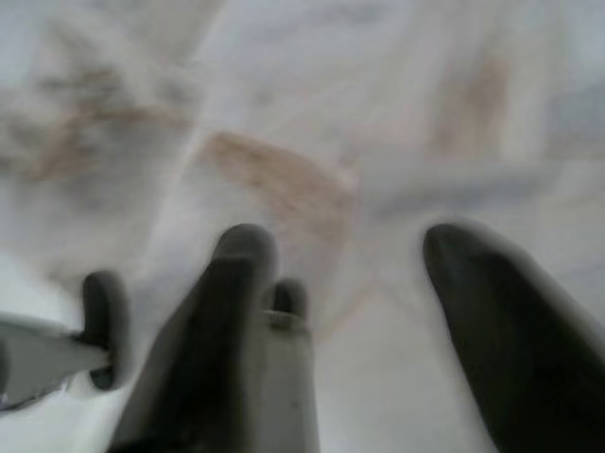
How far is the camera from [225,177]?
0.656 meters

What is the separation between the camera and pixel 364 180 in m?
0.659

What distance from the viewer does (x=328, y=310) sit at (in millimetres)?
645

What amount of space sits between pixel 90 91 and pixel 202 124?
8.28 inches

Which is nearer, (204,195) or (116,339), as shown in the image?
(116,339)

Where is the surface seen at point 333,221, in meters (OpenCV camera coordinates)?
(0.052, -0.007, 0.654)

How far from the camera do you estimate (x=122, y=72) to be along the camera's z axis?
2.198ft

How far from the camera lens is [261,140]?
25.98 inches

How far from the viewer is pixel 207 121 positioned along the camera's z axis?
660 millimetres

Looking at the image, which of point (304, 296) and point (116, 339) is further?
point (304, 296)

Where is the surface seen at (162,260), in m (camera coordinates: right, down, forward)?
(-0.238, 0.060, 0.645)

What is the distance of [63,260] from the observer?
0.643 metres

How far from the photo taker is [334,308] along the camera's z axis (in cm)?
64.6

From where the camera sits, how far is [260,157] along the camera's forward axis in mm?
658

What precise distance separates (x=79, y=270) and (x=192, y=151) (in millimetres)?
276

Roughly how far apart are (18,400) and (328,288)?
42.7 centimetres

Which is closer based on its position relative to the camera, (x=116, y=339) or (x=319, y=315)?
(x=116, y=339)

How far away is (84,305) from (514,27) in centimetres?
93.0

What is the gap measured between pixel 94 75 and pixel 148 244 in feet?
1.054

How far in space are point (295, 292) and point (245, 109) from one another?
1.069 ft

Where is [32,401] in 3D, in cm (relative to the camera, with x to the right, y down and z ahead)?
(-28.7, 18.7, 40.6)
